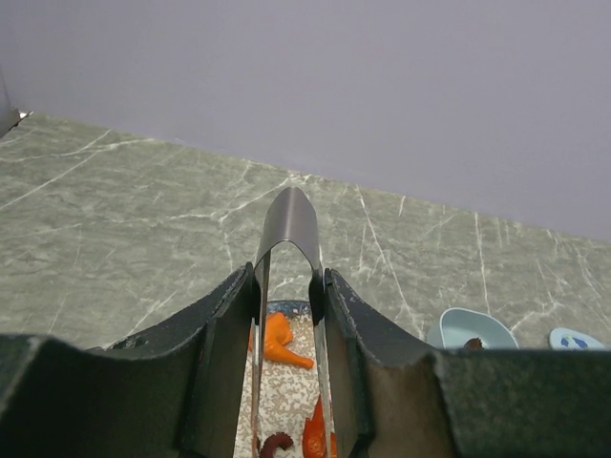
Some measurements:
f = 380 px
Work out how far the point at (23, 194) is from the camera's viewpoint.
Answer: Roughly 18.1 inches.
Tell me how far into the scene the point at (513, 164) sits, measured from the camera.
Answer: Roughly 25.2 inches.
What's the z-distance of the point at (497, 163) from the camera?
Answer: Roughly 25.2 inches.
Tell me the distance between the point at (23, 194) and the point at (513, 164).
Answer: Roughly 29.0 inches.
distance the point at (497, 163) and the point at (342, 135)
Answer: Roughly 10.9 inches.
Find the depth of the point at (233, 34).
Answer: Roughly 20.1 inches.
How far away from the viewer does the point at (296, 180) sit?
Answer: Roughly 24.7 inches.
